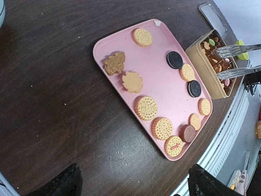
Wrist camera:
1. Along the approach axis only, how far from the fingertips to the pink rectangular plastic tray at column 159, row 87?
The pink rectangular plastic tray at column 159, row 87 is 8.7 in ahead.
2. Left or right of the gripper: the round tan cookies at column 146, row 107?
That's right.
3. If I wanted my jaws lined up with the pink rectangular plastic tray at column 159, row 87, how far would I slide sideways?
Roughly 2.0 in right.
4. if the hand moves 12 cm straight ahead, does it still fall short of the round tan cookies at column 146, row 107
yes
